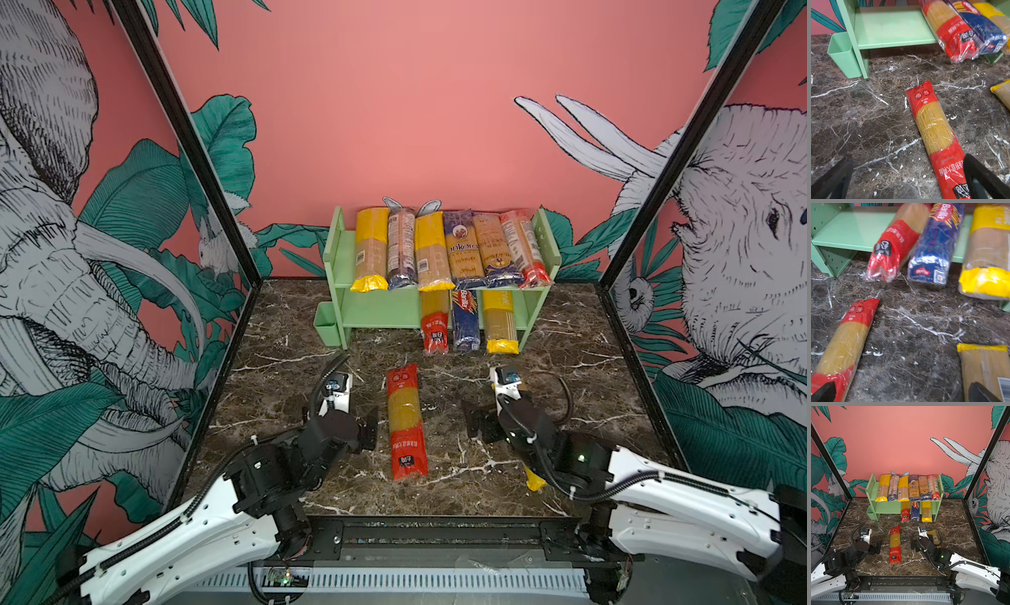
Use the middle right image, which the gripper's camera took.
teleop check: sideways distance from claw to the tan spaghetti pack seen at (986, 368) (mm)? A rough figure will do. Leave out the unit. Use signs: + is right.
150
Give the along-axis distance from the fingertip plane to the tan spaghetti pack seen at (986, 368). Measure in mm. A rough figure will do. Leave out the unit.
103
